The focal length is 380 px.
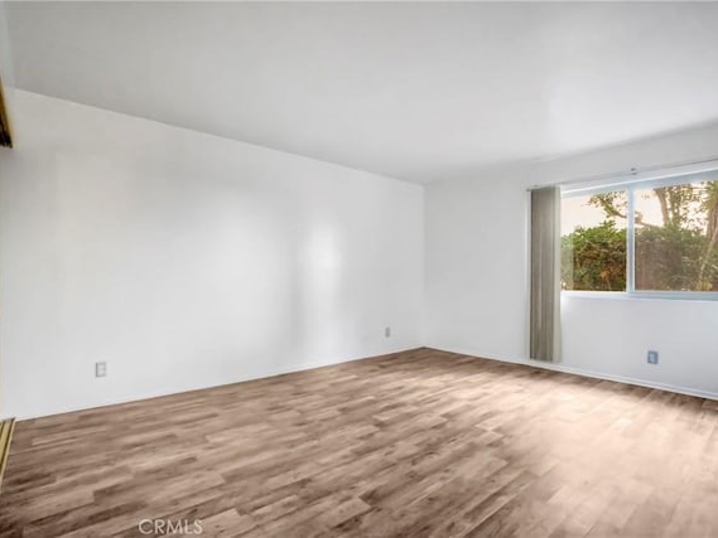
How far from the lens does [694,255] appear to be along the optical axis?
11.6ft

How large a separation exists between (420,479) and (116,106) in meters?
3.47

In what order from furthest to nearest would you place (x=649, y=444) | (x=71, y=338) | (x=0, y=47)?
1. (x=71, y=338)
2. (x=649, y=444)
3. (x=0, y=47)

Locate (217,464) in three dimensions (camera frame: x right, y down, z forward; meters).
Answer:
(-0.81, 1.12, 2.15)

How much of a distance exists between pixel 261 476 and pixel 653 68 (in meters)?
3.41

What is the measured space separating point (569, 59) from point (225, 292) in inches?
131

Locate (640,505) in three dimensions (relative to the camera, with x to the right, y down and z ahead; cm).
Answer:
(134, 113, 179)

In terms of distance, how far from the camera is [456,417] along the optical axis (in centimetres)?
287

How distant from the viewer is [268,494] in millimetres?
1866

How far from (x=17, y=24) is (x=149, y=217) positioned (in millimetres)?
1532

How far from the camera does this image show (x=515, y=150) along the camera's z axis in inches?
159

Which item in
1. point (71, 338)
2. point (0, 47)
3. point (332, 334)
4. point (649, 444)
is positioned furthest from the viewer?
point (332, 334)

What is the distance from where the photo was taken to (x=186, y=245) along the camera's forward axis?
3487 millimetres

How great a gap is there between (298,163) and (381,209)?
138cm

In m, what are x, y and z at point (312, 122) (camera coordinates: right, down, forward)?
(-0.41, -1.30, 3.34)

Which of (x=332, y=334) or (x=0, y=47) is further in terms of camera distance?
(x=332, y=334)

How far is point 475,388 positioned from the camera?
361 cm

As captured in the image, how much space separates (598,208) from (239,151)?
12.8ft

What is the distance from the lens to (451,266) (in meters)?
5.31

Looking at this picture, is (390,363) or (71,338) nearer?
(71,338)

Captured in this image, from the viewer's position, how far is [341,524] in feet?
5.38

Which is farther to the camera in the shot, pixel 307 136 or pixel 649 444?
pixel 307 136

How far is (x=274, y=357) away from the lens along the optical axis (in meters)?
4.06
